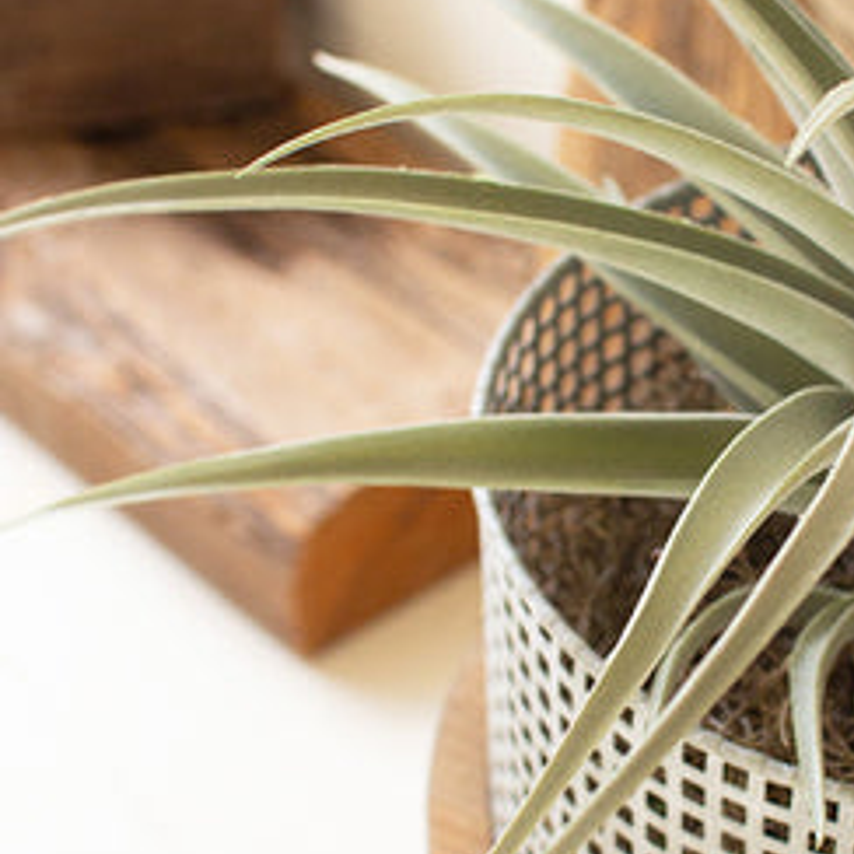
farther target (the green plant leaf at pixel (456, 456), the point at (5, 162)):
The point at (5, 162)
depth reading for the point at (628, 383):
1.13 metres
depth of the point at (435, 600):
1.65 metres
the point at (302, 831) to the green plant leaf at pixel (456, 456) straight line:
0.64 metres
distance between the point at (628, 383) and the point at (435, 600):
0.53 metres
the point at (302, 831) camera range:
1.51 metres
